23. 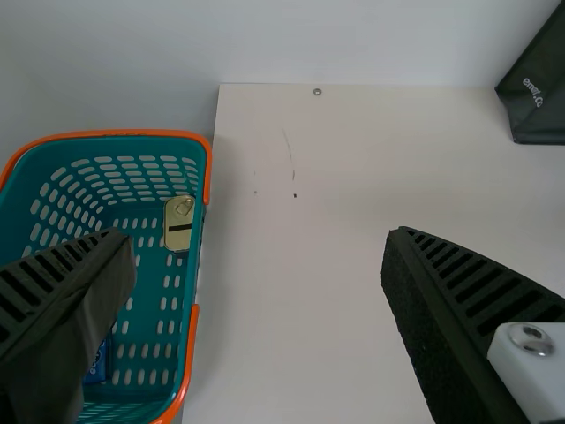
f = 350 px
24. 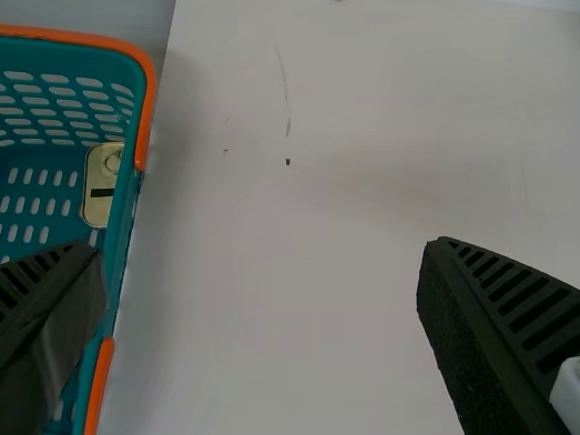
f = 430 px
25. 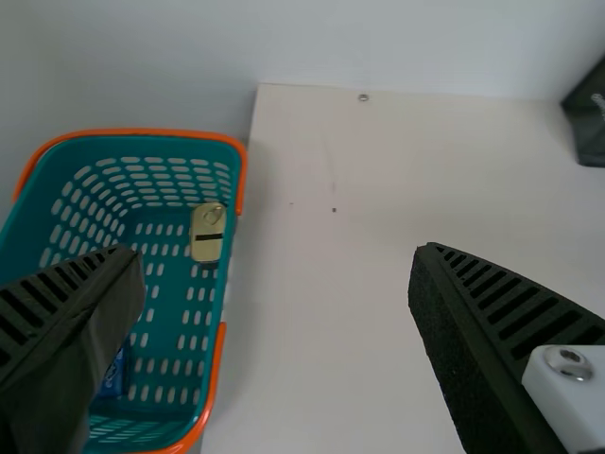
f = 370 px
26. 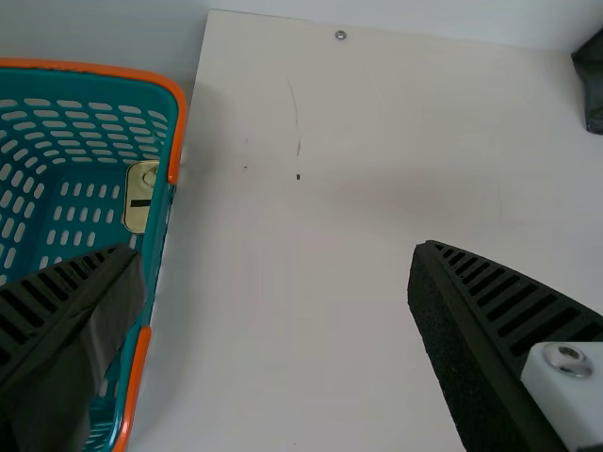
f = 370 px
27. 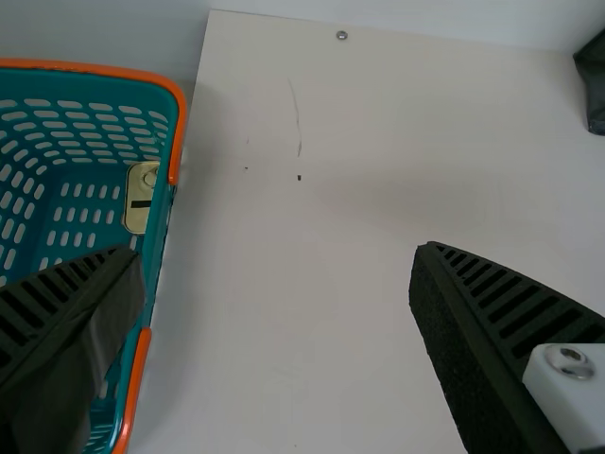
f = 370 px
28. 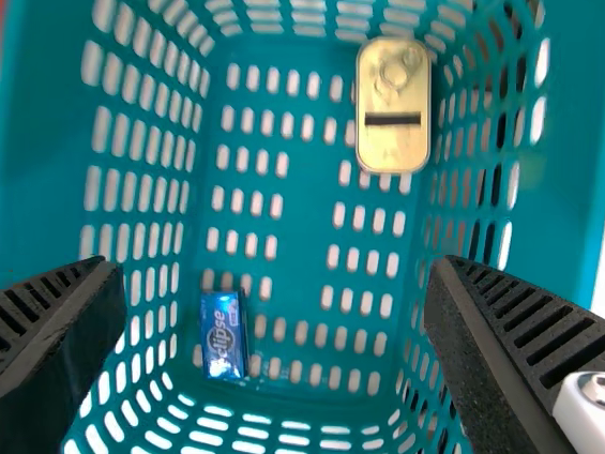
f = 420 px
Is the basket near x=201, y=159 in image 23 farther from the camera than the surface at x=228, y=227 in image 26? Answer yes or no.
yes

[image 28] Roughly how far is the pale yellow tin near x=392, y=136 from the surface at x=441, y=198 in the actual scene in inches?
2.4

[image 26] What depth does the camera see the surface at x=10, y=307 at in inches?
3.1

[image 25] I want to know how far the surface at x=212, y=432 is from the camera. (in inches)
15.0

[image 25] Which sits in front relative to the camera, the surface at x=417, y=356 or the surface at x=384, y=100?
surface at x=417, y=356

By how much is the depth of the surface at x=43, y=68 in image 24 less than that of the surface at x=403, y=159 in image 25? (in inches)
5.2

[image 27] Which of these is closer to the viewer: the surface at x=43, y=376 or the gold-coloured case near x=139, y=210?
surface at x=43, y=376

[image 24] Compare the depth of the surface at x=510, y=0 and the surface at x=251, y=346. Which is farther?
surface at x=510, y=0

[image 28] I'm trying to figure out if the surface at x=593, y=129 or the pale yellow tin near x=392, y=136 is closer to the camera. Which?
surface at x=593, y=129

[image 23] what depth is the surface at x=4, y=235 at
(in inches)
16.7

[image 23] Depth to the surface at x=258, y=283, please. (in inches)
17.5

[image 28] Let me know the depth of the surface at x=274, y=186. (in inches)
14.8

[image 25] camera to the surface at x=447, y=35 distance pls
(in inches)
19.7

